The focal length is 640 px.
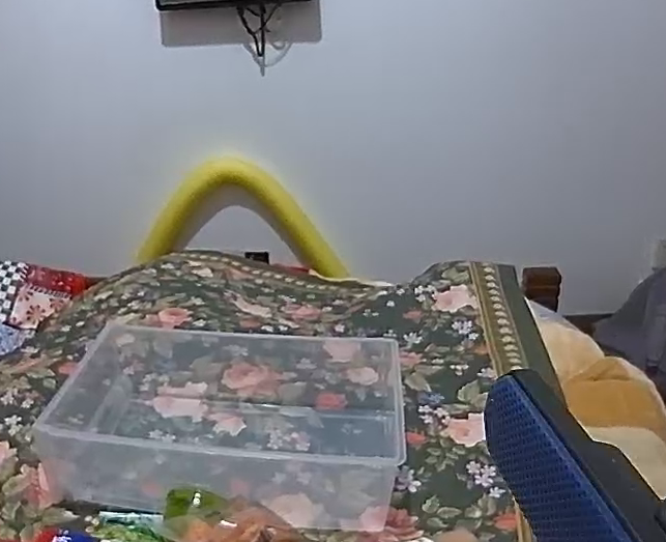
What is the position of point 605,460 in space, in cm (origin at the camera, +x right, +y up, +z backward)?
(4.4, -3.0, -9.3)

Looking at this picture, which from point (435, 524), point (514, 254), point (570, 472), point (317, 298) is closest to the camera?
point (570, 472)

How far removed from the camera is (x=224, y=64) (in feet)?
5.134

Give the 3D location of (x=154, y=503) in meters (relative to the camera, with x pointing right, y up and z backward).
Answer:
(-0.121, -0.169, -0.427)

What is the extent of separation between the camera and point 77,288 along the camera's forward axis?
3.648ft

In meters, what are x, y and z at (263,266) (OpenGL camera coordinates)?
(-0.110, 0.007, -1.020)

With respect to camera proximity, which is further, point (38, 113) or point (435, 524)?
point (38, 113)

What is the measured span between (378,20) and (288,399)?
1.206 metres

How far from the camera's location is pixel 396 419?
17.79 inches

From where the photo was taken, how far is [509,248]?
1739mm

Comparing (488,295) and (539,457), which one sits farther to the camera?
(488,295)

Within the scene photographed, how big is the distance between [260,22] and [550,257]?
1015mm

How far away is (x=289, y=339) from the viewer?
54.2 centimetres

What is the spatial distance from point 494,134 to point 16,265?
1.195 metres

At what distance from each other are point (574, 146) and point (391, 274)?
0.614 m

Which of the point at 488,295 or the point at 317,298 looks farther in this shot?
the point at 317,298

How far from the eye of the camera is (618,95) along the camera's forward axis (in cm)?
156.7

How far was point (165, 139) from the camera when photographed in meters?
1.639

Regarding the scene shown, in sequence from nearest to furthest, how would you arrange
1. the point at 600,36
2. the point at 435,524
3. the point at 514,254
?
the point at 435,524
the point at 600,36
the point at 514,254

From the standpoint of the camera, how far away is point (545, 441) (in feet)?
0.331

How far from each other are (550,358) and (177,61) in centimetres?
127.9

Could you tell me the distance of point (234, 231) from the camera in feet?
5.672

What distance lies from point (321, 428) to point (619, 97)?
1422 mm
